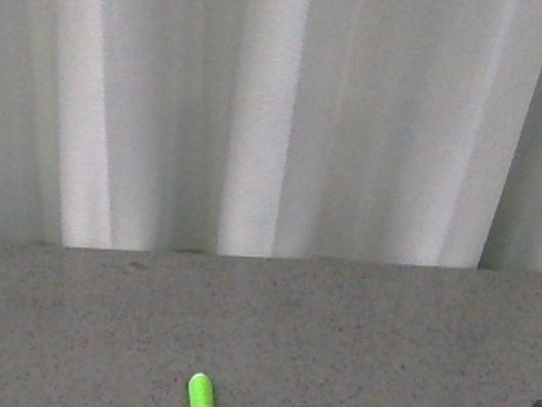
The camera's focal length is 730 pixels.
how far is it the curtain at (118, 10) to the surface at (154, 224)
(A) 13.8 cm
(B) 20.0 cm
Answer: B
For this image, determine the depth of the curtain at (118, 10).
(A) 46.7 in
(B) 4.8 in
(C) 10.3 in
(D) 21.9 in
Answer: D
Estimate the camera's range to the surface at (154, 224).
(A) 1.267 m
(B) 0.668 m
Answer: B
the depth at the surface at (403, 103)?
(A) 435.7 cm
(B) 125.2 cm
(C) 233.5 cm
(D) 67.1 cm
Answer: D
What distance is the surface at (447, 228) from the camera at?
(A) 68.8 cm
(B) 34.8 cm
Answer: A
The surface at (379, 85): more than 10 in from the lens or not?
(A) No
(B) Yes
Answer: B
